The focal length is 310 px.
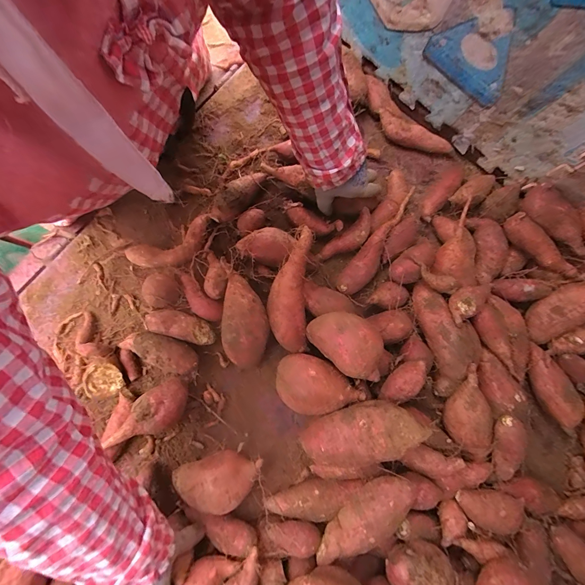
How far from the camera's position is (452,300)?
516 millimetres

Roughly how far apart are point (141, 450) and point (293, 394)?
0.271m

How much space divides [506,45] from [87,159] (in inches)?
21.72

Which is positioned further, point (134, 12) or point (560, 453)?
point (560, 453)

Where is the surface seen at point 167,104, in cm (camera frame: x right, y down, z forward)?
(-12.1, -18.1, 30.3)

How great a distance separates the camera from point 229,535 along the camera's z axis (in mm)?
461

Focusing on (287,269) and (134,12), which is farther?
(287,269)

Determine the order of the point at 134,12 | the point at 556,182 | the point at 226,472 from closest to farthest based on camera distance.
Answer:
the point at 134,12 → the point at 226,472 → the point at 556,182

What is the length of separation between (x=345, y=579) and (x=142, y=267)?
55.4 centimetres

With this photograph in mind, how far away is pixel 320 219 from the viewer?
0.561 metres

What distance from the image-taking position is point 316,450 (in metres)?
0.457

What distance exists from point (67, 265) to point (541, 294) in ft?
2.742

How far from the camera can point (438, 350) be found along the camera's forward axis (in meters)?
0.515

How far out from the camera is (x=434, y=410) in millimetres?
552

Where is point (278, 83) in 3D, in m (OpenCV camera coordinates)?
(-0.015, -0.233, 0.351)

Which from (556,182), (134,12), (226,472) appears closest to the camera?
(134,12)

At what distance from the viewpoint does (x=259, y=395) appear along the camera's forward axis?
0.548 meters

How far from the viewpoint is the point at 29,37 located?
0.136m

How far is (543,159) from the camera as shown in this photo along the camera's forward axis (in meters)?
0.522

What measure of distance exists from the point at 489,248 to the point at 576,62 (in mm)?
265

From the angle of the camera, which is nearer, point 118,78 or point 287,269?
point 118,78

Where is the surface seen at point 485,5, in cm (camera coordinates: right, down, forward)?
(25.6, -38.0, 41.7)

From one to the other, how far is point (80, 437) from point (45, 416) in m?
0.060
